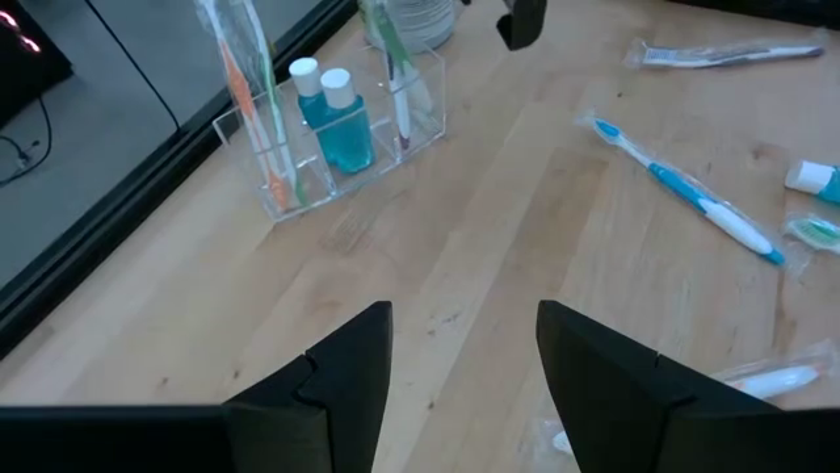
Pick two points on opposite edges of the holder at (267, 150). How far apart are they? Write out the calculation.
Actual size ≈ 22.8 cm
Edge pixels: (244, 173), (444, 73)
Size in pixels = √((444 − 244)² + (173 − 73)²) = 224 px
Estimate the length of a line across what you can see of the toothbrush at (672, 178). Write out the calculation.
Actual size ≈ 18.5 cm
Edge pixels: (594, 119), (784, 262)
Size in pixels = √((784 − 594)² + (262 − 119)²) = 238 px
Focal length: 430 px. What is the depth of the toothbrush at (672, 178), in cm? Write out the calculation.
Depth = focal length × actual size / size in pixels = 430 × 18.5 / 238 = 33.4 cm
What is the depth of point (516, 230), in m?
0.342
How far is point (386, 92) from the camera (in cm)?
44.6
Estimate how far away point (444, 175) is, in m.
0.378
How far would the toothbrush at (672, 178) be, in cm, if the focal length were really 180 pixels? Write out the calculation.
Depth = focal length × actual size / size in pixels = 180 × 18.5 / 238 = 14.0 cm
